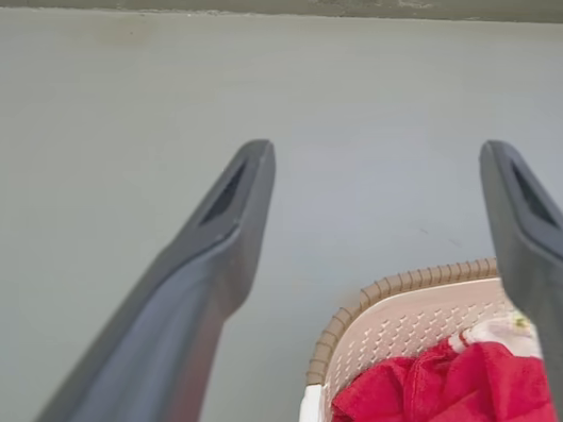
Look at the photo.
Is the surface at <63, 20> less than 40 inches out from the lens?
yep

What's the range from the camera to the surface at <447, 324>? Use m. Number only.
0.364

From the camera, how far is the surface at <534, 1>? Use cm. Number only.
57.3

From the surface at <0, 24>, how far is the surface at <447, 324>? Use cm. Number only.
52.9

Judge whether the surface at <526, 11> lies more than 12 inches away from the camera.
yep

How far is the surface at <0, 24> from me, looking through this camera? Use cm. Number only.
56.0

